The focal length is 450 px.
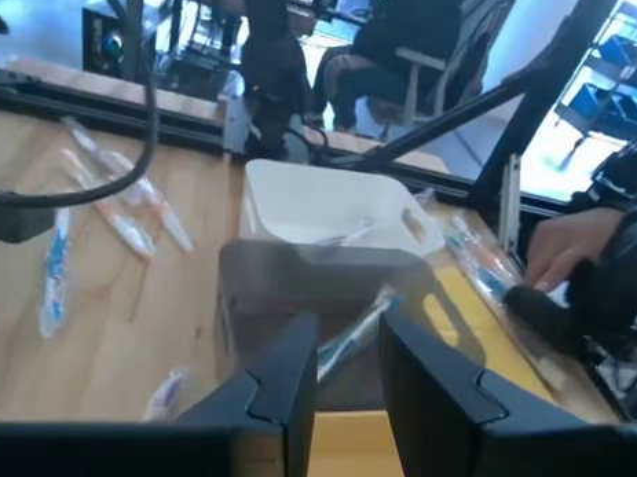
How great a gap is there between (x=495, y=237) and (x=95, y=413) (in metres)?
0.592

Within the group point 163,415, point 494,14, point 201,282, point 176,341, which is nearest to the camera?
point 163,415

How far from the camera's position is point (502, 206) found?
2.282ft

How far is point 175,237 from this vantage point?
0.464m

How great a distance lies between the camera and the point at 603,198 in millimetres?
792

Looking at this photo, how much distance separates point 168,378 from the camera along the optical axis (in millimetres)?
338

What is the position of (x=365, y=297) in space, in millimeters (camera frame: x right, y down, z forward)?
(47, 60, 450)

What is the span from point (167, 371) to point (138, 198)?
0.746ft

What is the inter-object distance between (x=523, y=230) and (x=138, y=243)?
633 millimetres

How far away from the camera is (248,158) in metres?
0.631

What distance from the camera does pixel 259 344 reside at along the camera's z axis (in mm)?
389

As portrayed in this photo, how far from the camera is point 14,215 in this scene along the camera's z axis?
29.0 cm

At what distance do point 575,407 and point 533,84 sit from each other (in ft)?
1.401

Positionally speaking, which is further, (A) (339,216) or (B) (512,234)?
(B) (512,234)

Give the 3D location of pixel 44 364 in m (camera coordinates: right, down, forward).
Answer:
(-0.199, 0.092, 0.318)

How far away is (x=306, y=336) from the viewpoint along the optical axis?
3.44 inches

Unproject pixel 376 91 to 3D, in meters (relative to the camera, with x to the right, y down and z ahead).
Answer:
(0.306, -0.784, 2.390)

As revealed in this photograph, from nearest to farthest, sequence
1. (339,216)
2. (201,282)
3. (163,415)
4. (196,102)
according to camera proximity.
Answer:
1. (163,415)
2. (201,282)
3. (339,216)
4. (196,102)

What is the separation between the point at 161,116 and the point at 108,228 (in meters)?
0.262

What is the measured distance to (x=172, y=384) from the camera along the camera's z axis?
1.093ft

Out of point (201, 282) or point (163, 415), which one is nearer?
point (163, 415)

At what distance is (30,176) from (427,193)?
0.533 m

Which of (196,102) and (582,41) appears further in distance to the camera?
(196,102)
